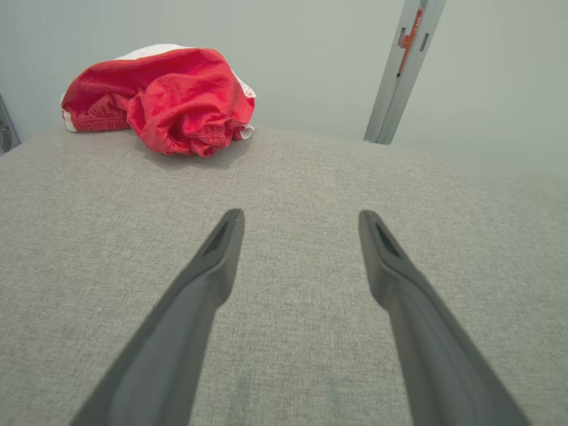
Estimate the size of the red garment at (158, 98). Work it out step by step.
Actual size ~ 21.5 cm
Endpoints: (66, 92), (253, 105)
Apparent size = sqrt((253 - 66)**2 + (105 - 92)**2) = 187 px
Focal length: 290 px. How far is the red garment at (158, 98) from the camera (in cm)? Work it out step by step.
Distance = focal length * actual size / apparent size = 290 * 21.5 / 187 = 33.3 cm
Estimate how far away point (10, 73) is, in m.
0.668
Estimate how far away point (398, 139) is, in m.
0.744
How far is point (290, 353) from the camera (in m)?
0.174
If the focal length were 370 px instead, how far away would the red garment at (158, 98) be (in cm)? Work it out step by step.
Distance = focal length * actual size / apparent size = 370 * 21.5 / 187 = 42.5 cm
